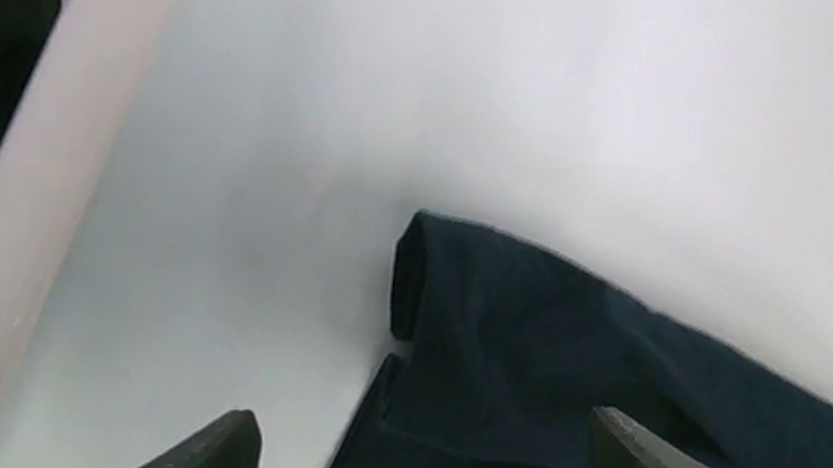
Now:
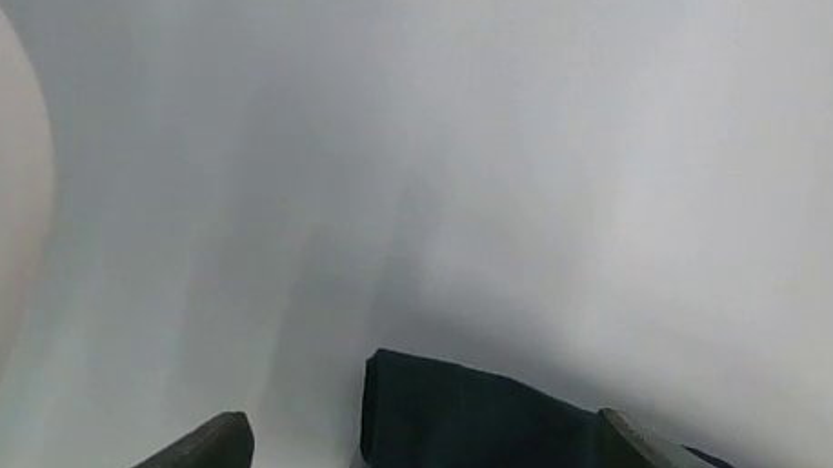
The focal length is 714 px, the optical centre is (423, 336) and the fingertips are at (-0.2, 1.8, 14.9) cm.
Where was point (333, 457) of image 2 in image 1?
[363, 346]
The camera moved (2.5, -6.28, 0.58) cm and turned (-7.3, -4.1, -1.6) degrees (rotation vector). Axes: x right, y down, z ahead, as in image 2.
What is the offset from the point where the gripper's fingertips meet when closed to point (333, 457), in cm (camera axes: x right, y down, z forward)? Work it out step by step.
In image 1: (363, 346)
Lens distortion: small
Without the rotation = (363, 346) rotated by (7.3, 4.1, 1.6) degrees = (415, 254)
Parallax in y = 254 - 457 = -203 px
Pixels from centre = 254 - 336 = -82 px
Depth = (focal length * move down - pixels from centre * move ahead) / parallax = (714 * (-6.28) - (-82) * 0.58) / (-203) = (-4483.92 - (-47.56)) / (-203) = -4436.36 / (-203) = 21.9 cm
Right of the camera = (x - centre x) * depth / focal length = (333 - 423) * 21.9 / 714 = -2.8 cm
Down from the camera = (y - centre y) * depth / focal length = (457 - 336) * 21.9 / 714 = 3.7 cm
Offset = (right, down, depth) - fingertips = (-2.8, 3.7, 21.9) - (-0.2, 1.8, 14.9) = (-2.6, 1.9, 7.0) cm
Between the fingers? no
